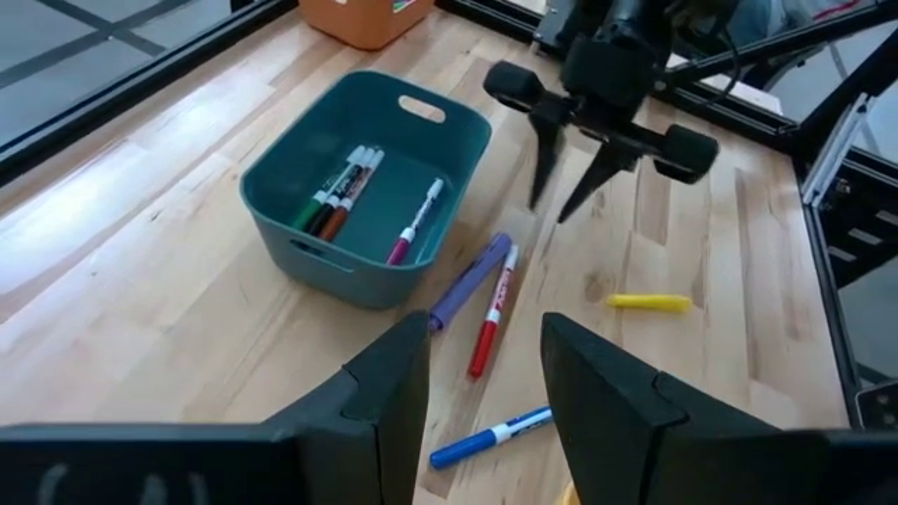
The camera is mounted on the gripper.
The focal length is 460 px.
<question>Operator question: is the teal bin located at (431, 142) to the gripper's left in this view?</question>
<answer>Yep.</answer>
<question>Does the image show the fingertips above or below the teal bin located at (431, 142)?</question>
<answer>Below.</answer>
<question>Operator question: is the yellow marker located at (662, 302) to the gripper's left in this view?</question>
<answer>Nope.</answer>
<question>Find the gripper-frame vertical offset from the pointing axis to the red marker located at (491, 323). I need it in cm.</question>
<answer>Down: 12.1 cm.</answer>
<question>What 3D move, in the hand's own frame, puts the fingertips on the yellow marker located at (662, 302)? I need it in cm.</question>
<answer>Right: 18.7 cm / down: 13.1 cm / forward: 29.0 cm.</answer>
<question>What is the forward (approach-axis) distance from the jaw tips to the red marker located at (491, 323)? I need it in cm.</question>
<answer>23.0 cm.</answer>
